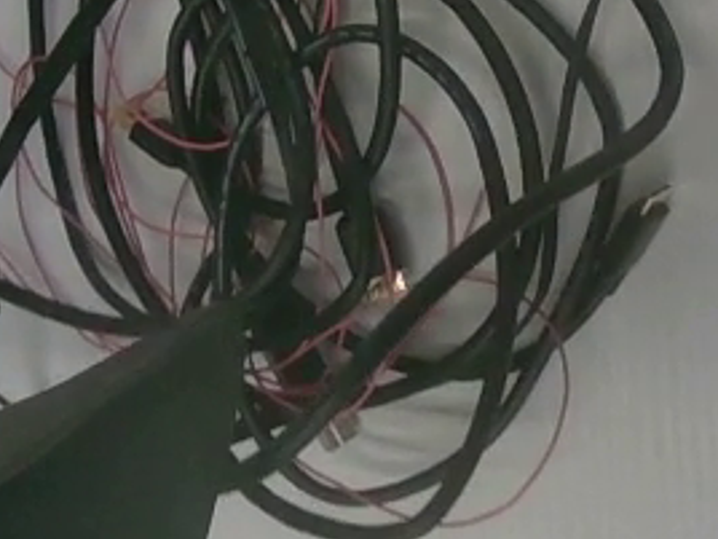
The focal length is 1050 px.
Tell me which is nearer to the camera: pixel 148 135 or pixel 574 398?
pixel 574 398

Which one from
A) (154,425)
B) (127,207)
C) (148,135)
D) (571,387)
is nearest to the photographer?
(154,425)

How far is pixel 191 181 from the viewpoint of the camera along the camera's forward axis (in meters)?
0.351

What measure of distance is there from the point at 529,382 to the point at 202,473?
166mm

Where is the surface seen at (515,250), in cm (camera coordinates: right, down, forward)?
(4.2, -0.5, 27.4)

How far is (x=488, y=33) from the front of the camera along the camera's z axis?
269mm

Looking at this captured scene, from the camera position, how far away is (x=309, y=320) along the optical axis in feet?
1.031

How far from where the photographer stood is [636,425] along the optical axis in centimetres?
27.9

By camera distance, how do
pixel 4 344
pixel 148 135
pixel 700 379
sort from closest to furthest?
pixel 700 379, pixel 148 135, pixel 4 344

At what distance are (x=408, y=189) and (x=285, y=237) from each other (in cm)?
3.8

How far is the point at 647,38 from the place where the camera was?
0.841ft

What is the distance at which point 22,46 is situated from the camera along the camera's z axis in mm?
385

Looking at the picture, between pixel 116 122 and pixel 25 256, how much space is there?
8.3cm

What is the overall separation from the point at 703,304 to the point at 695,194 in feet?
0.095

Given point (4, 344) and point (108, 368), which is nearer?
point (108, 368)

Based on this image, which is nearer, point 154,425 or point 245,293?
point 154,425

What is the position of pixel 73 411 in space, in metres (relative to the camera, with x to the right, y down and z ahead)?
(-0.027, 0.014, 0.107)

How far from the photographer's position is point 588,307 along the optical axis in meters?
0.275

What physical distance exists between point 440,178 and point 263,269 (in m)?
0.058

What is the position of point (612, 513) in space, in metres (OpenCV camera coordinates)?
(0.071, 0.068, 0.290)

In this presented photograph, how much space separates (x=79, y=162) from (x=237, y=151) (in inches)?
3.59

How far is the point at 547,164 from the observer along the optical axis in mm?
280

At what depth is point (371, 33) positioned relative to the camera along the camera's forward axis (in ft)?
0.927
